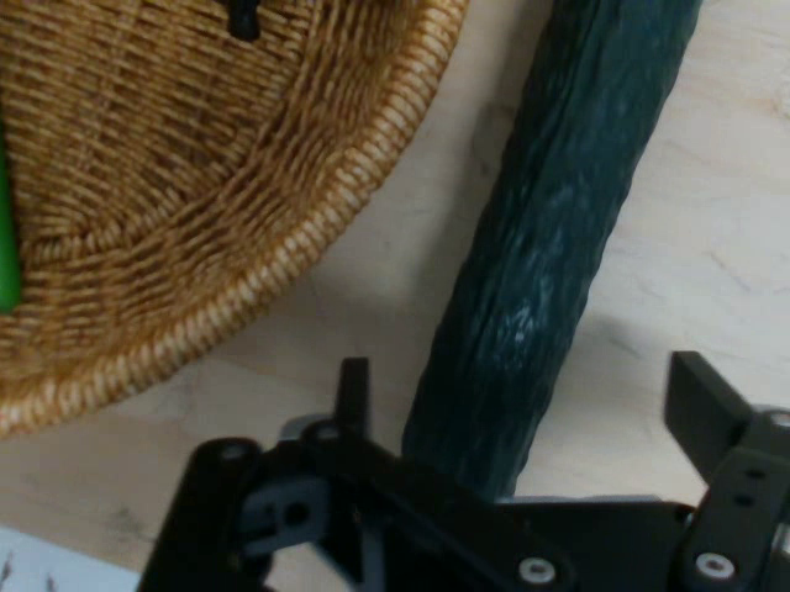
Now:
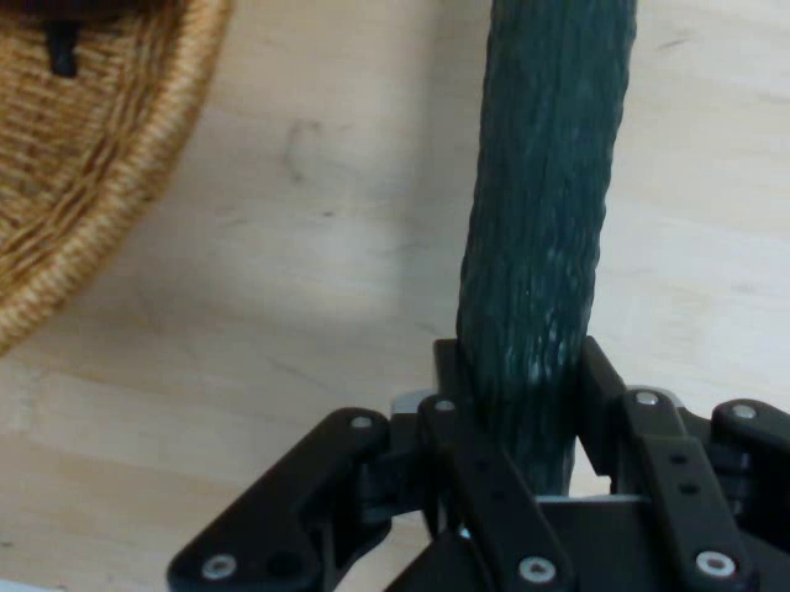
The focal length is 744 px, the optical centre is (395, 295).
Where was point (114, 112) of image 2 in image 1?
[296, 82]
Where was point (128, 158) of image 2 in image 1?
[362, 146]
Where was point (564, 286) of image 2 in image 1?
moved
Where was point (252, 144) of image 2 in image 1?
[441, 127]
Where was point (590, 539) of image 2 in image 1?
on the gripper
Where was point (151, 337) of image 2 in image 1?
[319, 330]
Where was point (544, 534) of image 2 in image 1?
on the gripper
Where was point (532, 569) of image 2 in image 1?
on the gripper
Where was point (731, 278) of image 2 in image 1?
out of view
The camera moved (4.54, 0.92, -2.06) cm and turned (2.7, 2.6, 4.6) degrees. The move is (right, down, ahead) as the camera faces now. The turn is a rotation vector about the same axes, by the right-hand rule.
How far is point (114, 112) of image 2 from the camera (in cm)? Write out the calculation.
Same point in image 1: (296, 82)
Lens distortion: small
Corrected for the turn = (296, 82) rotated by (-2.7, -2.6, -4.6) degrees = (247, 128)
Disparity in x = 247 - 114 = 133 px
Pixels from centre = 247 - 395 = -148 px
Depth = (focal length · move right - pixels from centre · move ahead) / disparity = (744 · 4.54 - (-148) · (-2.06)) / 133 = (3377.76 - 304.88) / 133 = 3072.88 / 133 = 23.1 cm
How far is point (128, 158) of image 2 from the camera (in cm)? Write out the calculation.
Same point in image 1: (362, 146)
Lens distortion: small
Corrected for the turn = (362, 146) rotated by (-2.7, -2.6, -4.6) degrees = (318, 186)
Disparity in x = 318 - 128 = 190 px
Pixels from centre = 318 - 395 = -77 px
Depth = (focal length · move right - pixels from centre · move ahead) / disparity = (744 · 4.54 - (-77) · (-2.06)) / 190 = (3377.76 - 158.62) / 190 = 3219.14 / 190 = 16.9 cm
